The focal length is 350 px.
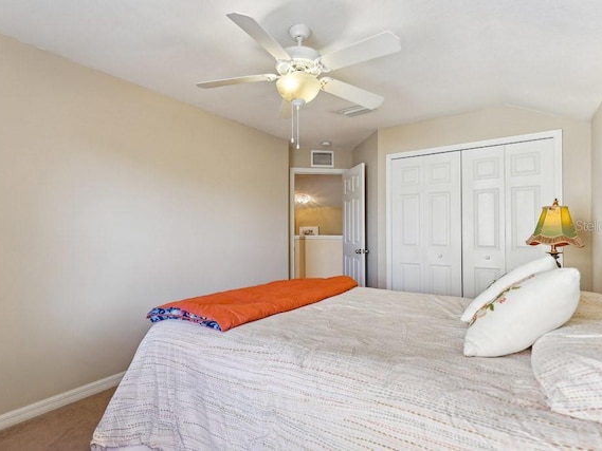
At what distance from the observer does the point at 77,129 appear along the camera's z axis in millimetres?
2487

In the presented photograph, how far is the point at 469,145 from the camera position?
11.4 ft

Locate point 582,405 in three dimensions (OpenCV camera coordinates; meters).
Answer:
(0.68, 0.44, 0.86)

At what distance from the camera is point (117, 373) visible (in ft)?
8.96

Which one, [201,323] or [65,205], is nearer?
[201,323]

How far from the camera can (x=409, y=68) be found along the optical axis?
2.44m

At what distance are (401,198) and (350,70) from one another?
70.7 inches

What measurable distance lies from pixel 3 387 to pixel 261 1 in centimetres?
262

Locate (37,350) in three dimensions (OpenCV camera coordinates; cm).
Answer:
(-168, 80, 226)

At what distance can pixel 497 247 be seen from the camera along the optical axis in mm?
3336

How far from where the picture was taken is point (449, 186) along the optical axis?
3.61 m

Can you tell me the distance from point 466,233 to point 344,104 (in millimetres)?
1742

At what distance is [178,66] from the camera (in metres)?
2.47

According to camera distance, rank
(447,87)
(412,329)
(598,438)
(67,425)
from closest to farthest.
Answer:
1. (598,438)
2. (412,329)
3. (67,425)
4. (447,87)

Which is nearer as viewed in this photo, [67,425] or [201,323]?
[201,323]

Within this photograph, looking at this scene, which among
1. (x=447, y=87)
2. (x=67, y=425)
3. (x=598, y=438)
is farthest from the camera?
(x=447, y=87)

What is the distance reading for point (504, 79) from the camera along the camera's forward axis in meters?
2.59

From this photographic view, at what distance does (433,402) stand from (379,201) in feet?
10.5

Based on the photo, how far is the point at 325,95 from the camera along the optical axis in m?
3.06

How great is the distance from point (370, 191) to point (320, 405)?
3.36m

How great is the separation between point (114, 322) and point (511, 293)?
2647 millimetres

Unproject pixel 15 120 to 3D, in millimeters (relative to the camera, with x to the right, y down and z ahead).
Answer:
(-1763, -646, 2178)
